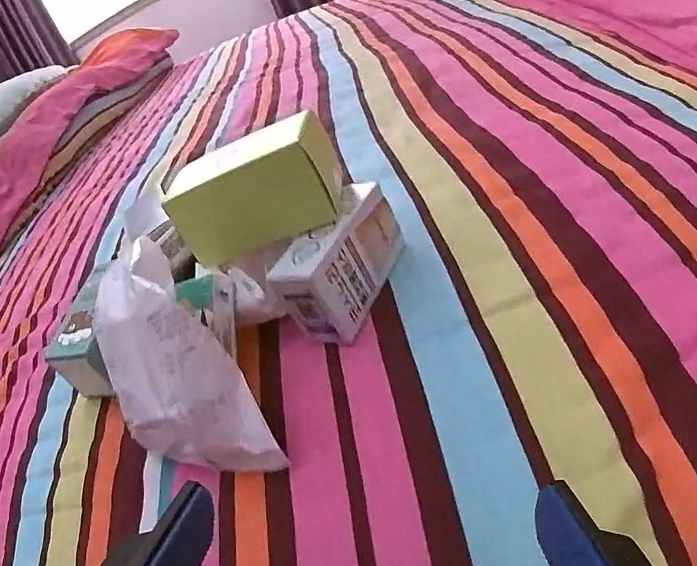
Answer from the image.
Between the spot at (296, 90) and the spot at (555, 80), the object deeper in the scene is the spot at (296, 90).
Measured from the camera, the spot at (57, 53) is 223.8 centimetres away.
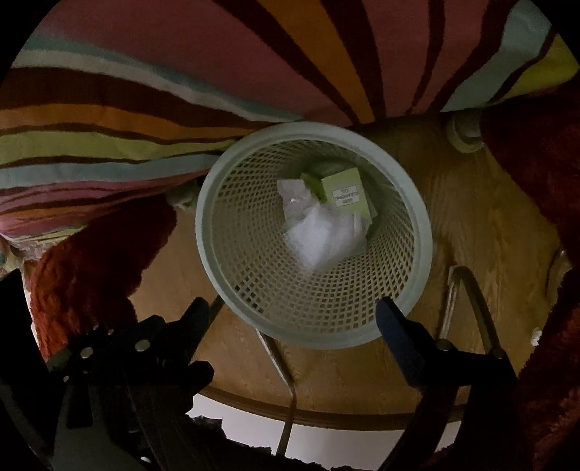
Between the spot at (302, 369) and the spot at (160, 242), the object deeper in the scene is the spot at (302, 369).
Measured from the camera, the spot at (349, 91) is 11.3 centimetres away.
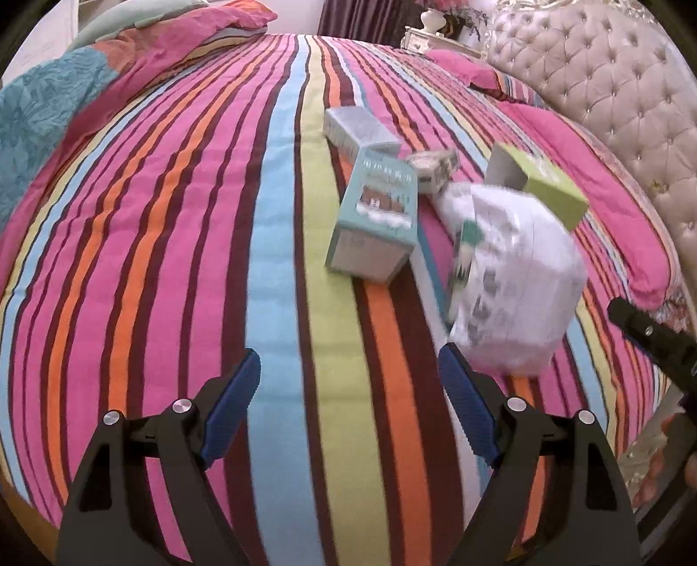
Between the spot at (375, 418) and the spot at (251, 166), the object deeper in the scene is the spot at (251, 166).
Measured from the camera, the spot at (516, 310) is 12.6 centimetres away.
